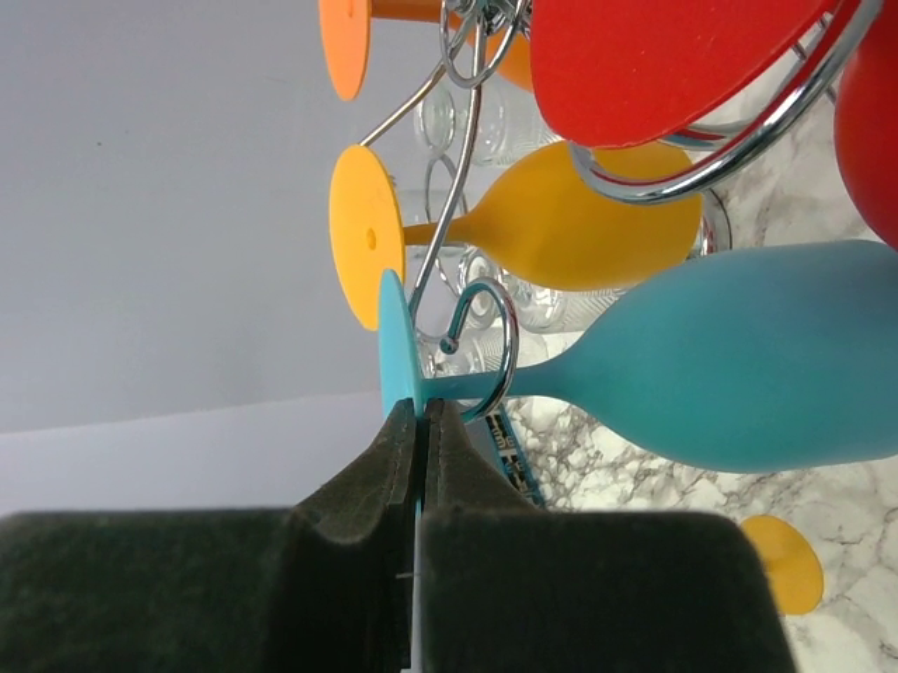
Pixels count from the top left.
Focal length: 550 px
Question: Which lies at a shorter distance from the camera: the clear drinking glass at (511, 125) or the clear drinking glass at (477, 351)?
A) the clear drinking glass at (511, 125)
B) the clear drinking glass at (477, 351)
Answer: A

